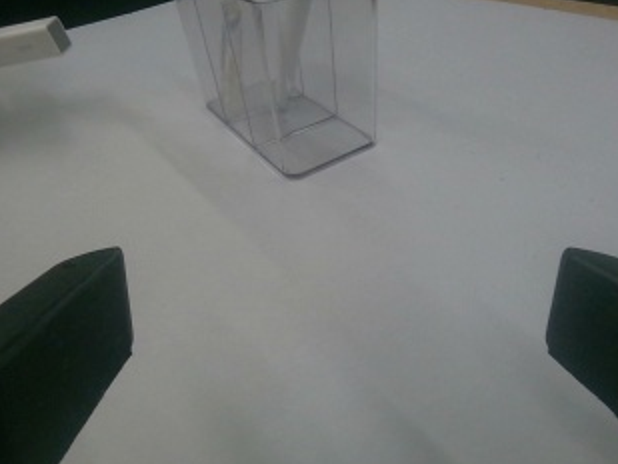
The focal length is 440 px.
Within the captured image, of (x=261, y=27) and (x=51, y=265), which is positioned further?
(x=51, y=265)

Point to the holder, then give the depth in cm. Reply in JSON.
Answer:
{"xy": [289, 75], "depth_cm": 19.4}

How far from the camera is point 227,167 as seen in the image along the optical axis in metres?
0.246

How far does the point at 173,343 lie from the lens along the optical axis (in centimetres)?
15.9

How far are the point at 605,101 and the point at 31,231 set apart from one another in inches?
12.95

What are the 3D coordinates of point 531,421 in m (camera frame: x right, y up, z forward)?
(0.064, -0.055, 0.127)

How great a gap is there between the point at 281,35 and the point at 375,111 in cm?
7.3

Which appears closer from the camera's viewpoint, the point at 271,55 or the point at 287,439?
the point at 287,439

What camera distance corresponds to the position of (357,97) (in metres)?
0.223

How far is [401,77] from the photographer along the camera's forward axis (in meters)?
0.313

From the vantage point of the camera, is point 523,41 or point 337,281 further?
point 523,41

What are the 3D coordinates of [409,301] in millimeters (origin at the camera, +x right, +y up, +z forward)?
(37, -26, 163)

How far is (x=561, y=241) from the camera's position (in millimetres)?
180

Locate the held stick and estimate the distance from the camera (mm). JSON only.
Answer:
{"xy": [13, 43], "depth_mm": 275}

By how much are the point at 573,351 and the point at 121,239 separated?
0.617ft

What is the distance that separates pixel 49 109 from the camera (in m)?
0.336

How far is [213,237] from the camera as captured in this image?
0.201 m

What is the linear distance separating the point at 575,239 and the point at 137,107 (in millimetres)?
293

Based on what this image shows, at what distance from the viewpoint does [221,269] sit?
18.5 centimetres
